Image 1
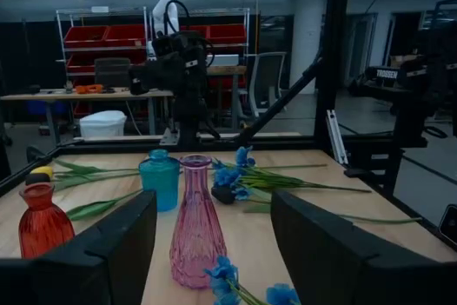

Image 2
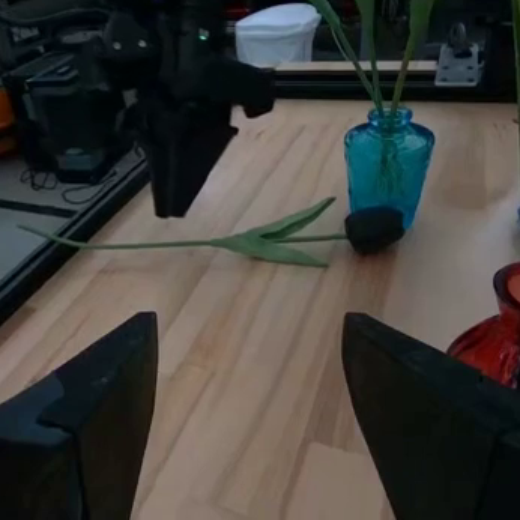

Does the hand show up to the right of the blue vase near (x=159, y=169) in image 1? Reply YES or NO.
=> YES
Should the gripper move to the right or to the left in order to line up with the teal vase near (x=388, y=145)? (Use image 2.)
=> right
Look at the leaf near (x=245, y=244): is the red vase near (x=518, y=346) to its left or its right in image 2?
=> right
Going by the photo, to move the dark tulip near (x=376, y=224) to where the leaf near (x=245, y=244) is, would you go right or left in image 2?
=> left
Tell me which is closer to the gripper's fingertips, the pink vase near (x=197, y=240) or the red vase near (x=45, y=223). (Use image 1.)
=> pink vase
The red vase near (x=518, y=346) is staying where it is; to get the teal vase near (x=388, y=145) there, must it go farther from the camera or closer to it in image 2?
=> closer
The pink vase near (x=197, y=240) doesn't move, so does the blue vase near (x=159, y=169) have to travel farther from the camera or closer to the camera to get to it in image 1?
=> closer
